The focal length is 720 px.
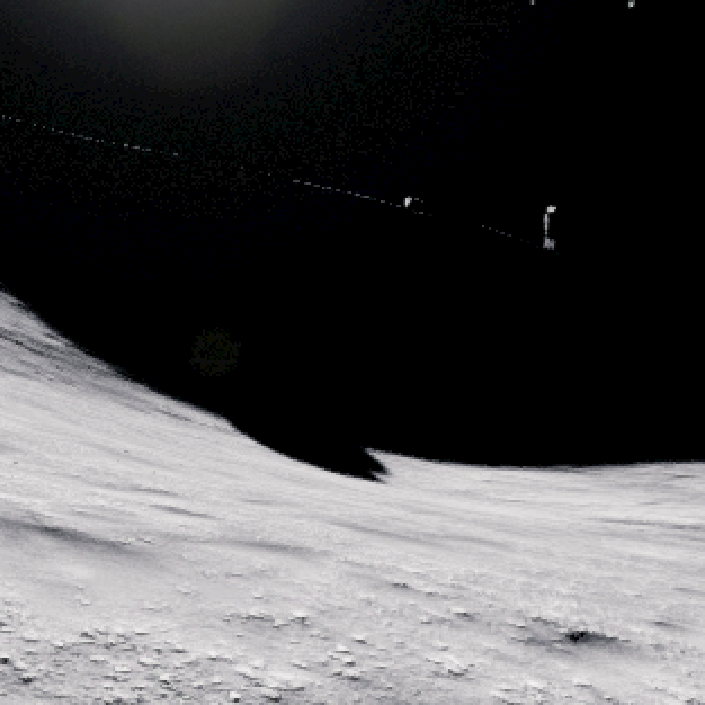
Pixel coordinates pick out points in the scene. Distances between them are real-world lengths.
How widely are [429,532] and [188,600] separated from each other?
5359 mm

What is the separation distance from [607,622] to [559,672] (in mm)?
1580

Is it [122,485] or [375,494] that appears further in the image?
[375,494]

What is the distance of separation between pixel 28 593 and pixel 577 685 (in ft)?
9.29

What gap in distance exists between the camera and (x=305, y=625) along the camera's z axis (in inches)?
141

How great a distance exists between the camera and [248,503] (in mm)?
7647

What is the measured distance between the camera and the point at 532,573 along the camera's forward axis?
23.0 ft

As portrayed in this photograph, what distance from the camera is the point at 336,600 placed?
4156 millimetres

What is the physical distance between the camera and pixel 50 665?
239cm

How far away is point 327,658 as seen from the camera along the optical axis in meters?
3.19

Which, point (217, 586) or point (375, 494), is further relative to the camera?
point (375, 494)

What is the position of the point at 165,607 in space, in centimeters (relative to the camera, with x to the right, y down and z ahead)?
(-92, 126, 330)

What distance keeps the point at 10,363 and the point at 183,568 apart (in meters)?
19.9

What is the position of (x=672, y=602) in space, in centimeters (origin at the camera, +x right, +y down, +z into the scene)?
(295, 241, 706)

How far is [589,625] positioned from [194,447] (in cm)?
1189

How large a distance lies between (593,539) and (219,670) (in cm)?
1071

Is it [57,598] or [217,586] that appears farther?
[217,586]

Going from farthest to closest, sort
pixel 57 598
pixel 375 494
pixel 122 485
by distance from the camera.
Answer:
pixel 375 494, pixel 122 485, pixel 57 598

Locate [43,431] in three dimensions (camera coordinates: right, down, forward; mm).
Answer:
(-4535, 1142, 9995)

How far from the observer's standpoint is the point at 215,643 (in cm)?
302

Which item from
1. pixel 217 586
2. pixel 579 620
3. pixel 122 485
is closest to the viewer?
pixel 217 586

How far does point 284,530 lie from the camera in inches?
245

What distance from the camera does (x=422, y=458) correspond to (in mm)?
28693
